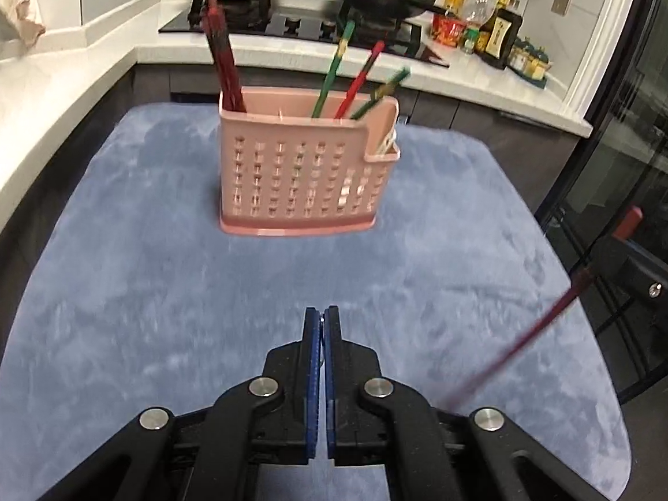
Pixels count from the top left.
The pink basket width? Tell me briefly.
About 7.0 inches across.
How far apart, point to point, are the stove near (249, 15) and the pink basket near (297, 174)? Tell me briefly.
Just about 30.2 inches.
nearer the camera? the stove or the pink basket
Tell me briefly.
The pink basket is in front.
